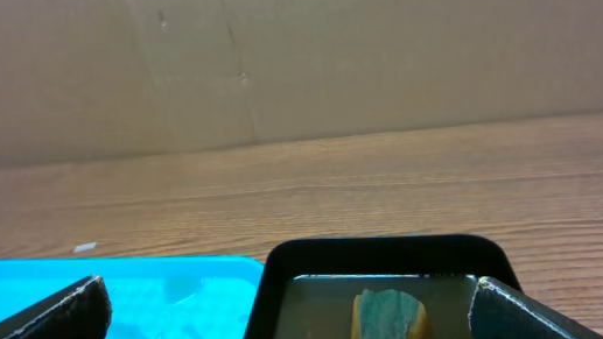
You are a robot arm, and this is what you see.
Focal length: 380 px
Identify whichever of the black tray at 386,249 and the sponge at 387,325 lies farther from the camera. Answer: black tray
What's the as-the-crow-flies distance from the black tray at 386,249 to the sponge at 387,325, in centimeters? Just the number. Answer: 7.6
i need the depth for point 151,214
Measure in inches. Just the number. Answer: 19.6
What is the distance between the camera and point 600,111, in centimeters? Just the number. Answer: 56.9
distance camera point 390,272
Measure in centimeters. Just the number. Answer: 33.7
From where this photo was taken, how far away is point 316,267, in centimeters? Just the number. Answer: 34.5
